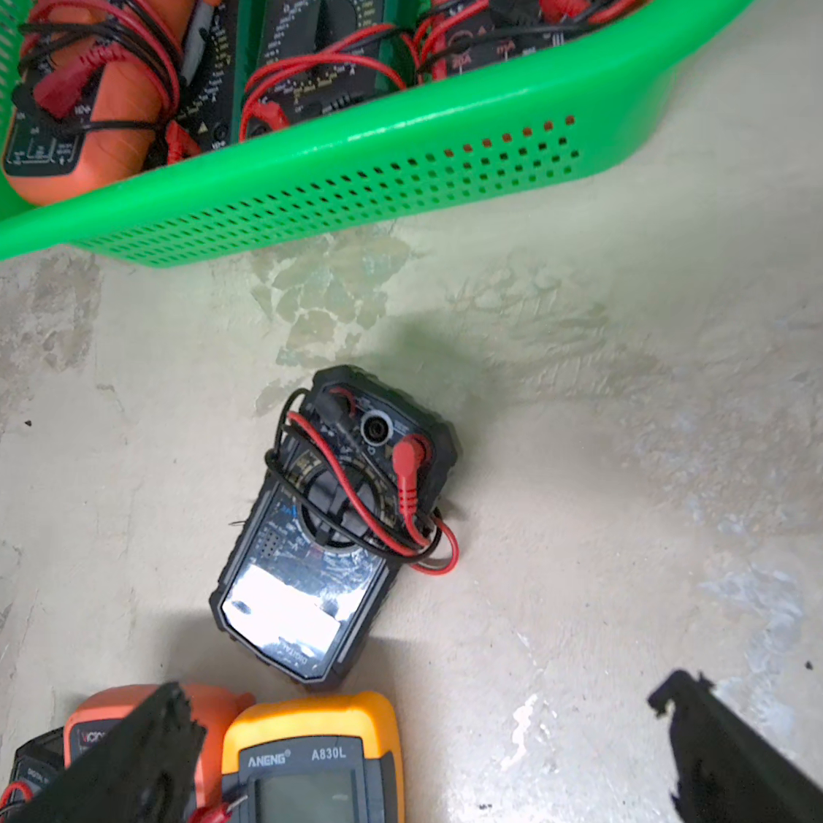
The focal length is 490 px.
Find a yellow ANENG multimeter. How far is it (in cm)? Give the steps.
Position in the image: (312, 759)
Edge pixels: (223, 790), (402, 783)
Span in the image = √((402 - 223)² + (790 - 783)²) = 179 px
True span ≈ 7.2 cm
Depth = focal length × true span / span in the image = 490 × 7.2 / 179 = 19.7 cm
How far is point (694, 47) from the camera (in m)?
0.12
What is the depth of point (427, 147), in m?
0.18
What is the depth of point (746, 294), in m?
0.20
